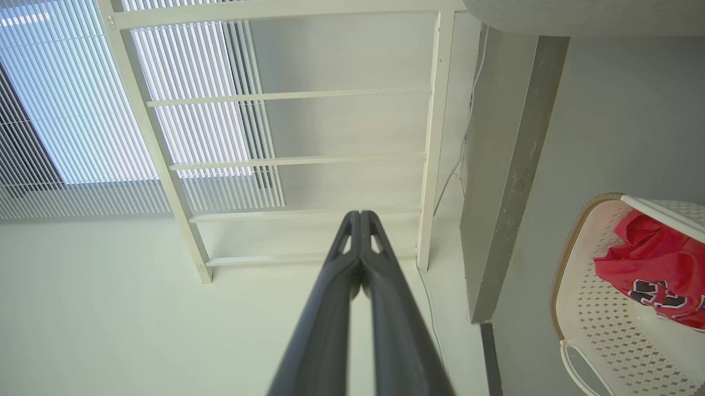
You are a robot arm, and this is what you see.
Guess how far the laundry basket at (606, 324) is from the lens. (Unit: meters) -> Around 0.441m.
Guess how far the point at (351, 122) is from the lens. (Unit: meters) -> Around 1.018m.
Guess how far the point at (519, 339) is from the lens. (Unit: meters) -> Around 0.812m.
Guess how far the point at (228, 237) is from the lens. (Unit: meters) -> Around 1.080m.
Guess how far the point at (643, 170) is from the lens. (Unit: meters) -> Around 0.423m.
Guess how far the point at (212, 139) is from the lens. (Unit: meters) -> Around 0.875m.
